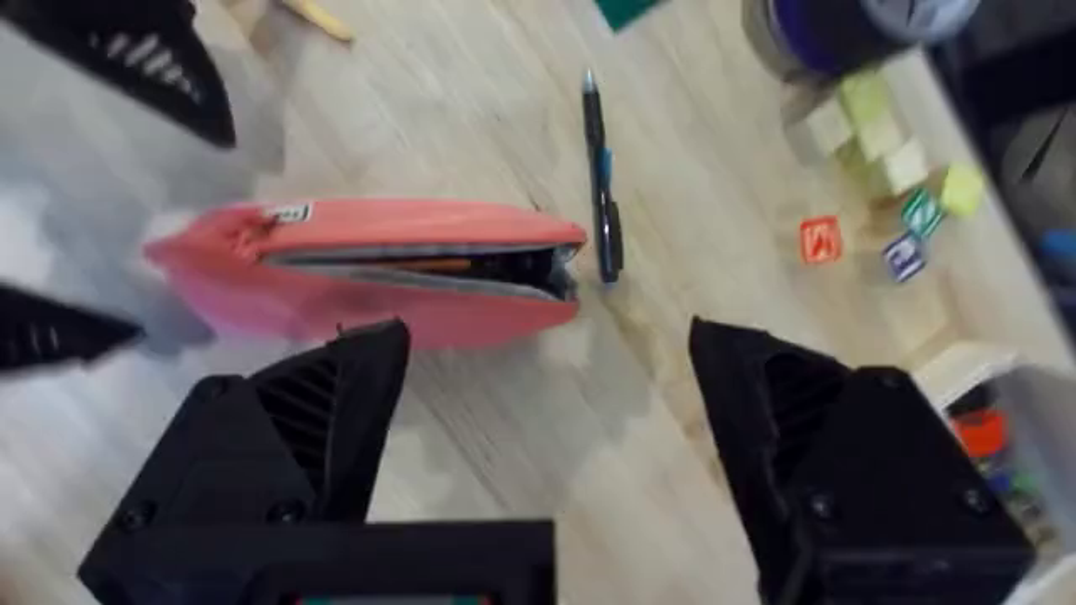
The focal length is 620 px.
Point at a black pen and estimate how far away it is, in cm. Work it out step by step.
Pixel: (599, 177)
Endpoints: (592, 74), (613, 283)
Apparent size = √((613 - 592)² + (283 - 74)²) = 210 px
Real size ≈ 14.0 cm
Distance from the camera = focal length × real size / apparent size = 620 × 14.0 / 210 = 41.3 cm
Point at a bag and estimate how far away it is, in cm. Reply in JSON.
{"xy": [372, 266], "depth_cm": 30.4}
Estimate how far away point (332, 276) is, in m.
0.301
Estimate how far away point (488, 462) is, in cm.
41.4
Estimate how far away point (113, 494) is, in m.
0.367
